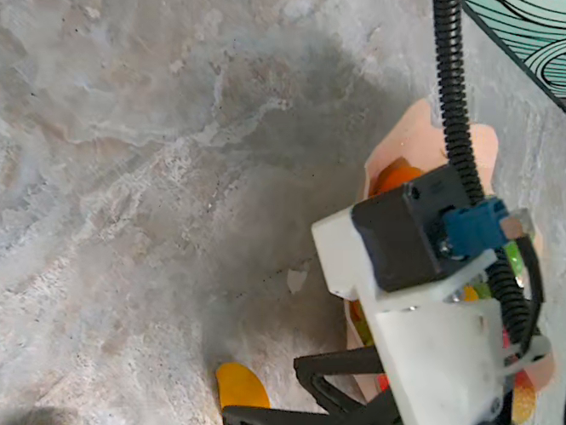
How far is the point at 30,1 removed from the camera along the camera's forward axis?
0.266 meters

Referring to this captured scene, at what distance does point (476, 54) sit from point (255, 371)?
0.434m

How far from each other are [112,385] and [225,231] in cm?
10.8

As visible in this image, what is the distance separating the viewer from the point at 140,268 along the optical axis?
0.286 m

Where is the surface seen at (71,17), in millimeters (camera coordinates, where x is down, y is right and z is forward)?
(-90, -107, 282)

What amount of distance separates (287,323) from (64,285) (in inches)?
5.93

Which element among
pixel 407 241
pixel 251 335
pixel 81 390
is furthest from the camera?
pixel 251 335

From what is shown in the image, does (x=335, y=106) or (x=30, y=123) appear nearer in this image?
(x=30, y=123)

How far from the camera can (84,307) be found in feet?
0.849

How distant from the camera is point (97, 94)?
285mm

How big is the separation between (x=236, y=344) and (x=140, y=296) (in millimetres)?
69

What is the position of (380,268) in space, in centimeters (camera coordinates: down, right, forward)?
(1.9, 3.1, 19.9)

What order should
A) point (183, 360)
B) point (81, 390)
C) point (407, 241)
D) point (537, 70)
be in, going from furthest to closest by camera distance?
point (537, 70) > point (183, 360) > point (81, 390) > point (407, 241)

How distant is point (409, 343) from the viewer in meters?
0.198

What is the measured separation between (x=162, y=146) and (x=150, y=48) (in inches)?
2.00

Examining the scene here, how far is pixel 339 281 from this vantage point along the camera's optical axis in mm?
210

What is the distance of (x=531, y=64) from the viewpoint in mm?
786

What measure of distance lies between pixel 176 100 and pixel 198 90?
0.019 m

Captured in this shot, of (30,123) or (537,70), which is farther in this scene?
(537,70)

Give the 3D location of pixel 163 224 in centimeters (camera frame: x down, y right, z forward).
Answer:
(0.7, -6.6, 30.2)

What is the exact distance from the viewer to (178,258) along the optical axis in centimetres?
30.5

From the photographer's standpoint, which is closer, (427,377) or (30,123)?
(427,377)

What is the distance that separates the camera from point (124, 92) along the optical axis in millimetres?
298
